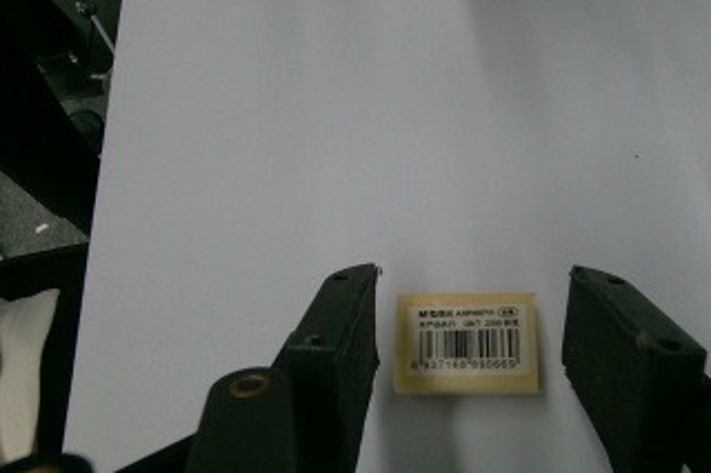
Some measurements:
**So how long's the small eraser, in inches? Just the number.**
1.2

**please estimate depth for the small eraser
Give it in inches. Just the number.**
4.3

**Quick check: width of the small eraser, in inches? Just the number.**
0.9

